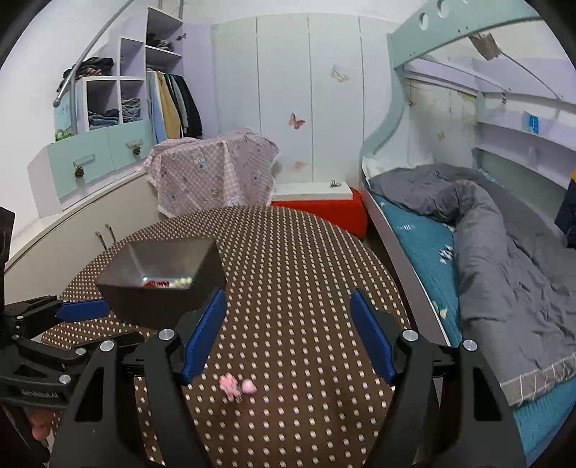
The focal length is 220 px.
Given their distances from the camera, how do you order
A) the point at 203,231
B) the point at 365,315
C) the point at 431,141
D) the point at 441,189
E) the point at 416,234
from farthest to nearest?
the point at 431,141, the point at 441,189, the point at 416,234, the point at 203,231, the point at 365,315

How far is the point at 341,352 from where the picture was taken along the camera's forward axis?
18.3cm

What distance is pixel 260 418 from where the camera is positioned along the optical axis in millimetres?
130

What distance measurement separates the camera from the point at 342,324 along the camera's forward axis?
0.698 ft

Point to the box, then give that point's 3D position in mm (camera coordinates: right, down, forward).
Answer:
(162,288), at (-113, 49, 176)

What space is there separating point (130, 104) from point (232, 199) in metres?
0.884

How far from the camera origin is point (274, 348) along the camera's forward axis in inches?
7.58

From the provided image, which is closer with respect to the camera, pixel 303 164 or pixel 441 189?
pixel 441 189

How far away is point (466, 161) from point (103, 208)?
2.544 metres

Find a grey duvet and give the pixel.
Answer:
(504, 259)

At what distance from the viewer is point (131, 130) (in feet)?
2.923

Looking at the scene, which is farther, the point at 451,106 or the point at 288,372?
the point at 451,106

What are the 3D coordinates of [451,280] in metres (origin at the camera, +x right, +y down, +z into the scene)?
(0.560, 0.155, 0.595)

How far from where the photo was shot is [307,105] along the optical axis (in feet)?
4.744

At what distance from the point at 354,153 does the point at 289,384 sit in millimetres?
1699

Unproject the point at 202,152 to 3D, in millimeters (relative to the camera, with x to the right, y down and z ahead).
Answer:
(-415, -404, 982)

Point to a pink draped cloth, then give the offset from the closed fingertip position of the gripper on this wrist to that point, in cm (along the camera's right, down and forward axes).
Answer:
[216,169], offset (-34.1, -35.1, 87.9)

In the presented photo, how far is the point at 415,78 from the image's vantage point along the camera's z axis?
3.877ft

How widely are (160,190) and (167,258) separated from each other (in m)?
0.977

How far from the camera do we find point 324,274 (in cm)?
28.7
